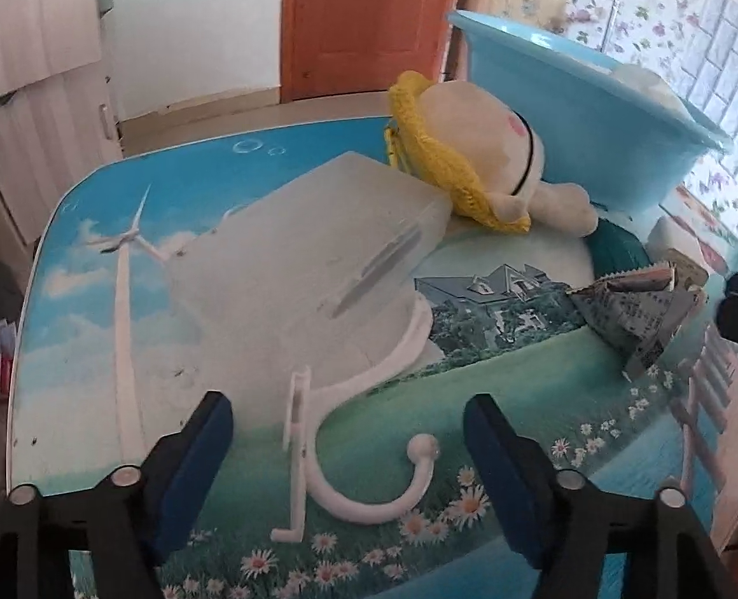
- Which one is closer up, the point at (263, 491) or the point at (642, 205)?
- the point at (263, 491)
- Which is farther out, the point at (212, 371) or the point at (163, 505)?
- the point at (212, 371)
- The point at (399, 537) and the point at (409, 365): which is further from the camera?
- the point at (409, 365)
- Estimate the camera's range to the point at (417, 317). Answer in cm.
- about 15.1cm
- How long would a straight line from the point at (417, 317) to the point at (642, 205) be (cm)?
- about 22.2cm
